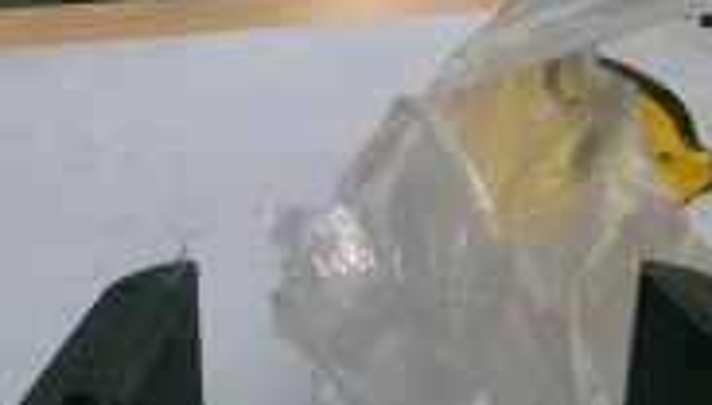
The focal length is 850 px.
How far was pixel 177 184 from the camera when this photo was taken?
1.122ft

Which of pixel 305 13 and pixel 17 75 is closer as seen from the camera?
pixel 17 75

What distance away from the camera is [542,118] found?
212 mm

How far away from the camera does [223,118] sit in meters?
0.39

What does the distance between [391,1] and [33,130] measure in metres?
0.25

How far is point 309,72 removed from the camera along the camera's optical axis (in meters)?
0.43

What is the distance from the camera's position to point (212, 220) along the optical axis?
1.073ft

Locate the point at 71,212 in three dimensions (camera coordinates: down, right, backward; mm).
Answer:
(4, -109, -322)

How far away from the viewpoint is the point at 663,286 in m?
0.10

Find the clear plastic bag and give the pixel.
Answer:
(476, 375)

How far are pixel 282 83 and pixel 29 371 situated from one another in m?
0.21

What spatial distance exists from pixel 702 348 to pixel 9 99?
358mm

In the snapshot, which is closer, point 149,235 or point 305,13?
point 149,235

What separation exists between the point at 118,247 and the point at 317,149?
0.10 m

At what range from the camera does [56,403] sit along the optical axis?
0.227ft

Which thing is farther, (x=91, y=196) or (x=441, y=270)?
(x=91, y=196)

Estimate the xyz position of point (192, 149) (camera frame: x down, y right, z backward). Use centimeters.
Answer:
(-2.2, -7.0, -36.4)

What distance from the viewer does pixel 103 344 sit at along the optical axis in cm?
8.0
